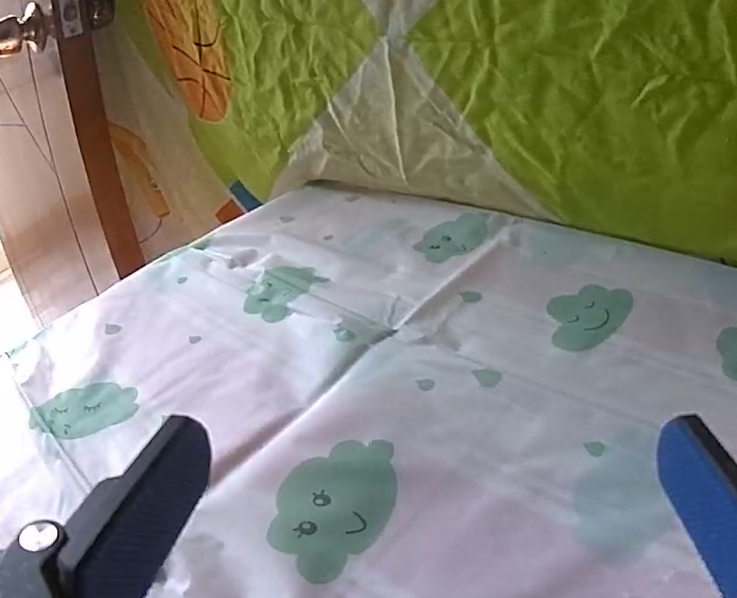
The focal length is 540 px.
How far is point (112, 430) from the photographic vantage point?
0.243 metres

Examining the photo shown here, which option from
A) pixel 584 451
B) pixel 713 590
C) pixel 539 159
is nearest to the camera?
pixel 713 590

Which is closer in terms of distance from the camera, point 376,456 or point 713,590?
point 713,590

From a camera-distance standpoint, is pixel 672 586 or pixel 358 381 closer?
pixel 672 586

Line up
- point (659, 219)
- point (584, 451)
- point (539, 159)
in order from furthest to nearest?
point (539, 159) > point (659, 219) > point (584, 451)

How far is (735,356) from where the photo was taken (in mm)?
232

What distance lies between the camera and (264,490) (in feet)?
0.680

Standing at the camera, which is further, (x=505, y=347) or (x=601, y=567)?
(x=505, y=347)

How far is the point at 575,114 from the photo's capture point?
282mm

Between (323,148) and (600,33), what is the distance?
0.244m

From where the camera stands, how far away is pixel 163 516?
0.301 ft

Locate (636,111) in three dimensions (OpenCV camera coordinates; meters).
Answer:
(0.145, -0.103, 0.257)

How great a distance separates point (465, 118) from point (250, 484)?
0.831ft

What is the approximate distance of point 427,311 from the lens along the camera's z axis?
0.301 metres

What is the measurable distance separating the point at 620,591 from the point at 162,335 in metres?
0.274

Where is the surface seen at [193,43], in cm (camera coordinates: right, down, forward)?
(-17.0, -23.4, 44.6)

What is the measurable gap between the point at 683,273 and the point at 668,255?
0.061 ft

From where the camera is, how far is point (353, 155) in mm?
415

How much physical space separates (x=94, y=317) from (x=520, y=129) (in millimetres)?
304

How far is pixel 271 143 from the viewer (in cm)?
46.4

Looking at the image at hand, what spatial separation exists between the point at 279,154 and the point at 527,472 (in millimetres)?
361

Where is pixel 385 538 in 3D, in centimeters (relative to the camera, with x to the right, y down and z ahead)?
(0.4, 8.8, 18.3)

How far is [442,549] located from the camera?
17.6cm
